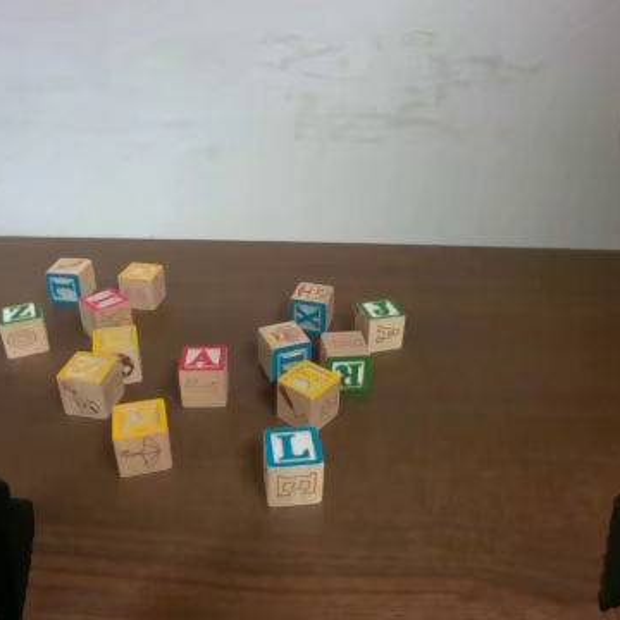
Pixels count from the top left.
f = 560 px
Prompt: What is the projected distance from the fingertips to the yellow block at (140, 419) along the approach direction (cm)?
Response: 19.4

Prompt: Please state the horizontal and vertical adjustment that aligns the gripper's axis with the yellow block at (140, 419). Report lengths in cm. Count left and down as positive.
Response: [8.7, 12.1]

